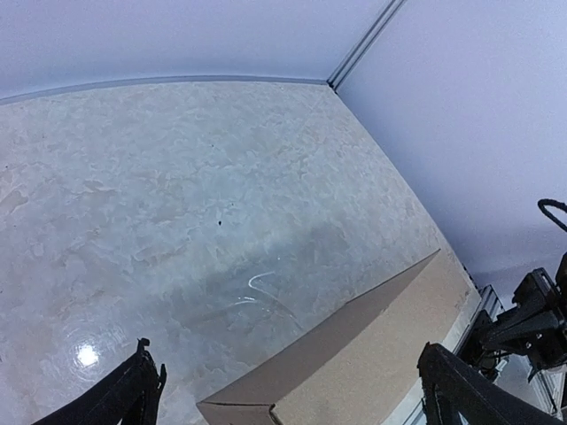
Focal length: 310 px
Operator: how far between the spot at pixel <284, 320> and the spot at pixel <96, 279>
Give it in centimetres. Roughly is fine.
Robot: 24 centimetres
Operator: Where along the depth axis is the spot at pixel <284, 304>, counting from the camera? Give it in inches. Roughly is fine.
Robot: 16 inches
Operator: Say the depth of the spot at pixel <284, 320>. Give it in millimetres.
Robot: 387 millimetres
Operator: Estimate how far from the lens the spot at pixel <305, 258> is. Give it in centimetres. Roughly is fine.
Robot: 46 centimetres
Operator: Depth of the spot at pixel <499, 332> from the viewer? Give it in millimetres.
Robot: 237 millimetres
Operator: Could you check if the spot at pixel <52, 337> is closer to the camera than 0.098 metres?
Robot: no
